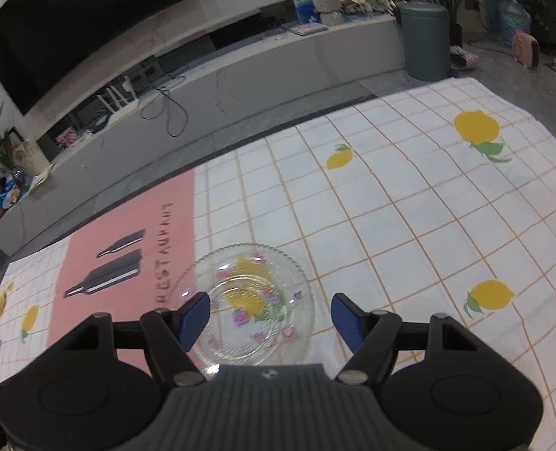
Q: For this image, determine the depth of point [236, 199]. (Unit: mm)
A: 339 mm.
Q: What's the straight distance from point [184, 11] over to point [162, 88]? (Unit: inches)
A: 17.0 in.
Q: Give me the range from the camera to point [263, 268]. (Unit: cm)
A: 26.5 cm.
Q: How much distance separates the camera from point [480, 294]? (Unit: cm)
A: 18.2 cm.
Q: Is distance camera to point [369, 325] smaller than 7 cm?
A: No.
